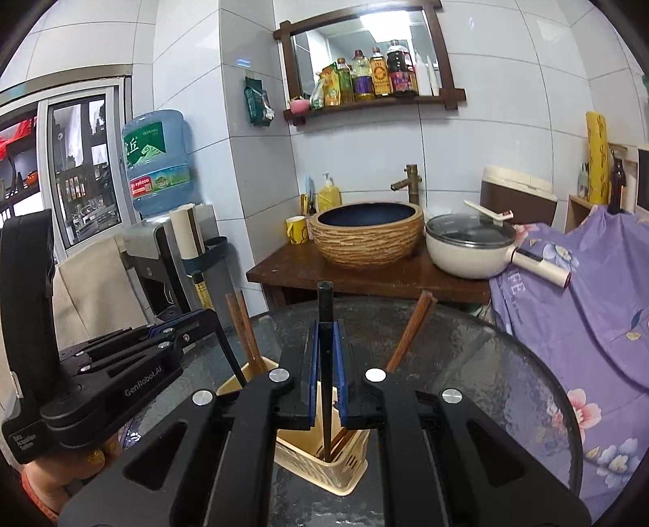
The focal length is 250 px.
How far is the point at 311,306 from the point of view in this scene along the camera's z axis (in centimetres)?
62.8

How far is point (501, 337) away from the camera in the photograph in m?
0.399

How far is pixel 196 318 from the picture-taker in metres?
0.157

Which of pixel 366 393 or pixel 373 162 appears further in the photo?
pixel 373 162

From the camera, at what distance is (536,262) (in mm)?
448

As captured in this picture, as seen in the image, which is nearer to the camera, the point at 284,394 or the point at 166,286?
the point at 284,394

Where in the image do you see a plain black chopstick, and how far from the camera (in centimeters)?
(325, 304), 12.3 centimeters

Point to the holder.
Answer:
[321, 474]

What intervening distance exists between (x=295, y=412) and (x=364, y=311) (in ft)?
1.738

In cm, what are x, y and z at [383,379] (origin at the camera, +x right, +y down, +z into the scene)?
(1.8, 3.6, 7.0)

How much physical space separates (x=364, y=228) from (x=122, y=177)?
105.4 cm

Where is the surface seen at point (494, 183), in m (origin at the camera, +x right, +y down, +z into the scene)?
(0.554, -0.256, 0.647)

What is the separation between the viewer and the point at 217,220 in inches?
36.42

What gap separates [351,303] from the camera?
0.618 metres

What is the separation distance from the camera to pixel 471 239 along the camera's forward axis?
0.558 meters

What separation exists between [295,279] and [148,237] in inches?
20.87

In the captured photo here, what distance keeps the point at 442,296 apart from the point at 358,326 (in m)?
0.253

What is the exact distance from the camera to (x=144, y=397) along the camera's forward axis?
0.073 m

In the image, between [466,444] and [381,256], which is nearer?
[466,444]
